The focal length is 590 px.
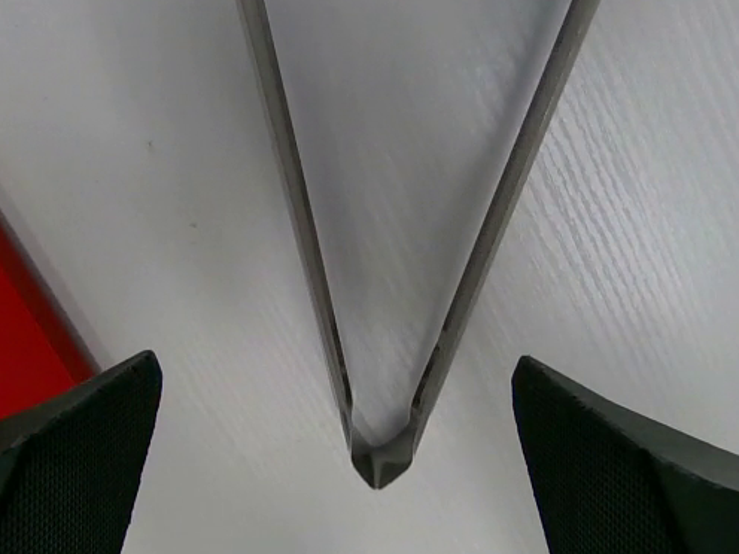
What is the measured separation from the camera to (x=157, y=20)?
181 mm

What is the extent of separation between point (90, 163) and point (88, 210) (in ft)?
0.055

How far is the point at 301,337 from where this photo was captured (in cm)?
21.1

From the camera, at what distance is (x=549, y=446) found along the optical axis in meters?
0.127

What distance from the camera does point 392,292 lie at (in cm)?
20.3

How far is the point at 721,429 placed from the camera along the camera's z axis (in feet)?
0.695

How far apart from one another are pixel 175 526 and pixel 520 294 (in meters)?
0.173

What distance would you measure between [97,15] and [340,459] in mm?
177

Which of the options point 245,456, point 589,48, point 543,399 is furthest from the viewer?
point 245,456

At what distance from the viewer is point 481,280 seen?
20.0cm

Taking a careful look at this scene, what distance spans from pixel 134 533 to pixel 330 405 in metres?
0.110

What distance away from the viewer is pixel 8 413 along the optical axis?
0.226m

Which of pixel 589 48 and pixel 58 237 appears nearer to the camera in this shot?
pixel 589 48

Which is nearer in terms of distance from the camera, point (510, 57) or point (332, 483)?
point (510, 57)

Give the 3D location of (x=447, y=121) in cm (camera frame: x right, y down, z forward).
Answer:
(2.4, -4.9, 18.6)

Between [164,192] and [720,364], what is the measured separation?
0.201 metres

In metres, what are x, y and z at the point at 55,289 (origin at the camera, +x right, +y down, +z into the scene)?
(-0.116, 0.005, 0.210)

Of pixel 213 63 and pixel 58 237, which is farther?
pixel 58 237

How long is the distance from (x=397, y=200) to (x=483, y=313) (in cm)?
5.0

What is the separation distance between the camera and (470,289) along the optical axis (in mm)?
201

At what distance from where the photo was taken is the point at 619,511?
9.5 cm

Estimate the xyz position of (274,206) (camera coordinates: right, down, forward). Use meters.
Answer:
(-0.032, -0.024, 0.197)

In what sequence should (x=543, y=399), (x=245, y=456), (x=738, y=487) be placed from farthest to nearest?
(x=245, y=456) → (x=543, y=399) → (x=738, y=487)
